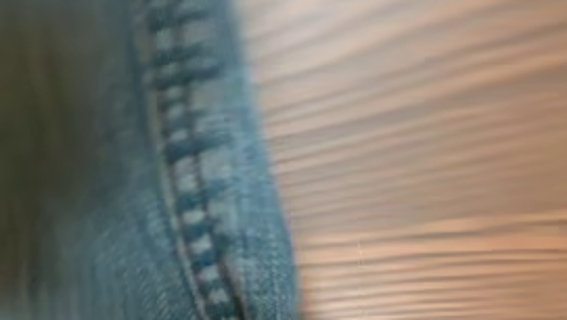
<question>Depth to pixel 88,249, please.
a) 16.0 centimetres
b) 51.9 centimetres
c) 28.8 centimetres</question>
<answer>c</answer>
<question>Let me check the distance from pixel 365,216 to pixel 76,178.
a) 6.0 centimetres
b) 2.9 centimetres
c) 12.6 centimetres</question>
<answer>c</answer>
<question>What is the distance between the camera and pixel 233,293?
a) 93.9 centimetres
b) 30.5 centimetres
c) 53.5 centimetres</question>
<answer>b</answer>
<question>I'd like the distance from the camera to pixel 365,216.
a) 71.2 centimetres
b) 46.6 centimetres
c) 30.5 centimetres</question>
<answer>c</answer>
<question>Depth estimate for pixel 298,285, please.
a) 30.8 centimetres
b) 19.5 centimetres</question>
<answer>a</answer>
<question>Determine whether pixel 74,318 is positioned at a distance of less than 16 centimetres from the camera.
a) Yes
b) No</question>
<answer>b</answer>
